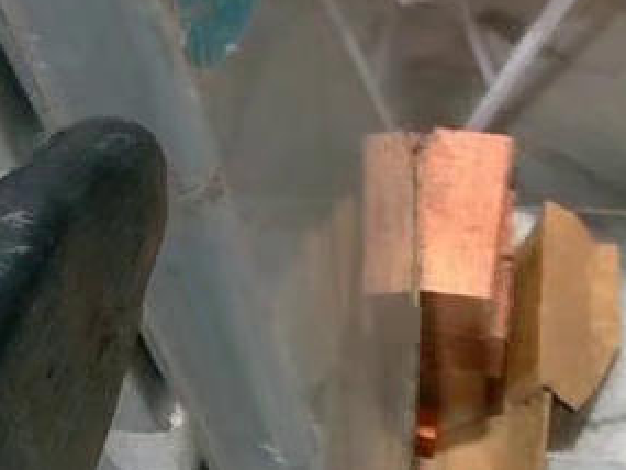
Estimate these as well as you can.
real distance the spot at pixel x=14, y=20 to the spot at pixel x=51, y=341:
5 inches
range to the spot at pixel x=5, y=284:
3 inches
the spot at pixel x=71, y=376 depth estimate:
3 inches
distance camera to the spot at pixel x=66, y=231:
3 inches
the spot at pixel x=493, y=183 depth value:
33 inches
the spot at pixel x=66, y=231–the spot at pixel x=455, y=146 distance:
32 inches
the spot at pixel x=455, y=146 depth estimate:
34 inches
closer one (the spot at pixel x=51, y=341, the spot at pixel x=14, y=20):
The spot at pixel x=51, y=341
